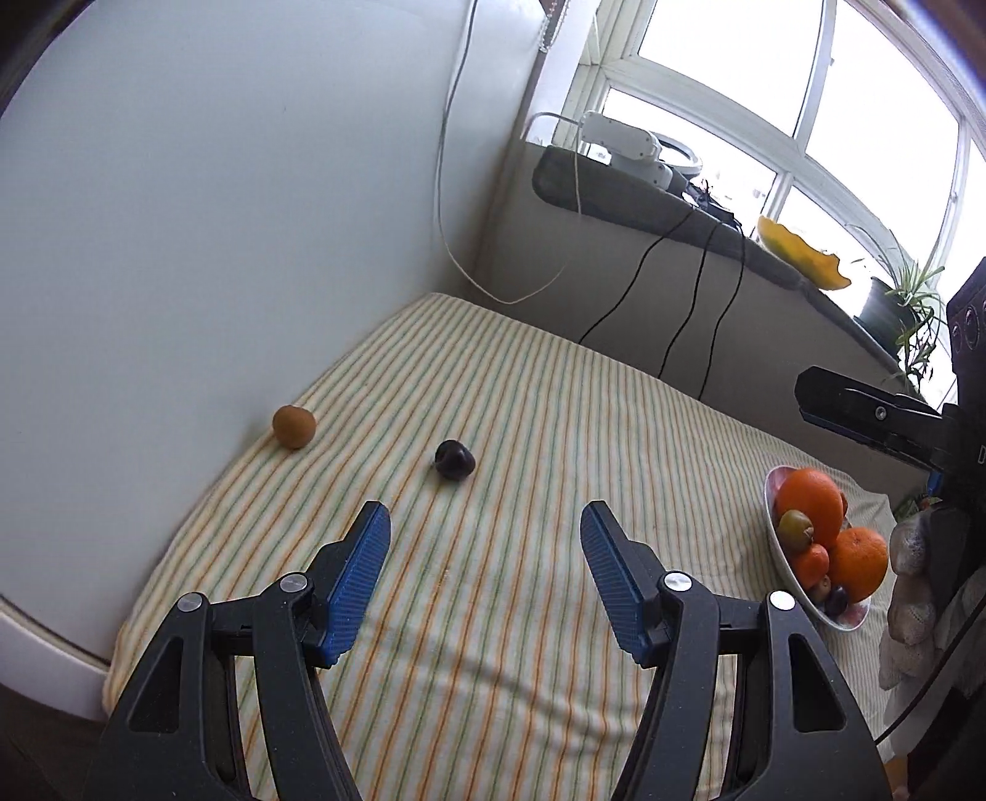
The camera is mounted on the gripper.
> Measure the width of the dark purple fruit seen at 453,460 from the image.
about 25 millimetres
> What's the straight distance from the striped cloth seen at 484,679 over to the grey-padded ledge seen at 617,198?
about 528 millimetres
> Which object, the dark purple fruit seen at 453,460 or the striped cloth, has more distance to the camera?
the dark purple fruit
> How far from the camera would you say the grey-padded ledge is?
about 431 millimetres
